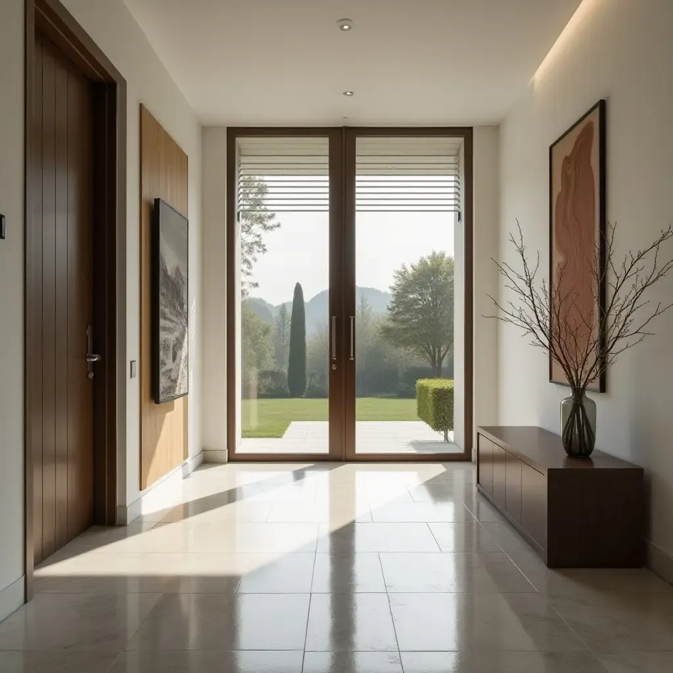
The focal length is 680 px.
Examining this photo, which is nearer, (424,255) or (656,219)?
(656,219)

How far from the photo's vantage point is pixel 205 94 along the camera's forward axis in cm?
570

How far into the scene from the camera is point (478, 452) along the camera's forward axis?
5148mm

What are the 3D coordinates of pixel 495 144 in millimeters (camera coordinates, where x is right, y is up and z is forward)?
(1513, 1825, 6469)

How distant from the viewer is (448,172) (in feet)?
21.6

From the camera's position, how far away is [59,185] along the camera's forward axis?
3.61 m

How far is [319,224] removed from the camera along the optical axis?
6.58m

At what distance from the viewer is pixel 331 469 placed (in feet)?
19.9

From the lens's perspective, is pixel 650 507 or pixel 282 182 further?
pixel 282 182

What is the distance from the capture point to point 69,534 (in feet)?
12.5

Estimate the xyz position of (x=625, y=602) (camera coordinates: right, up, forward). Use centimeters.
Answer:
(124, -114, 293)

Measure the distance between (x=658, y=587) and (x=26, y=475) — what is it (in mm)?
2862

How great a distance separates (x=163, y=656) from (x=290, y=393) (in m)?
4.16

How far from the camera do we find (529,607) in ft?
9.43

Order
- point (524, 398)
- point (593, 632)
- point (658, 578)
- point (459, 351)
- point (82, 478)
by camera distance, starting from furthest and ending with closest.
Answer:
point (459, 351)
point (524, 398)
point (82, 478)
point (658, 578)
point (593, 632)

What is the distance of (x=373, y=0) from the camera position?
4109 mm

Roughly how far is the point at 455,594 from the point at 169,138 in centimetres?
392

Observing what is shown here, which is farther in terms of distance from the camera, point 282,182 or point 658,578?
point 282,182

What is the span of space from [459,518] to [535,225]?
237cm

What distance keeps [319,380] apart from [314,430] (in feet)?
1.59

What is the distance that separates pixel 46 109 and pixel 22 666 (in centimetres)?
256

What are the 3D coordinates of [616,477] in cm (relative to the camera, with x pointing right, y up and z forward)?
(138, -70, 336)

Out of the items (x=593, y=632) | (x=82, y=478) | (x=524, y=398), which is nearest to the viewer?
(x=593, y=632)
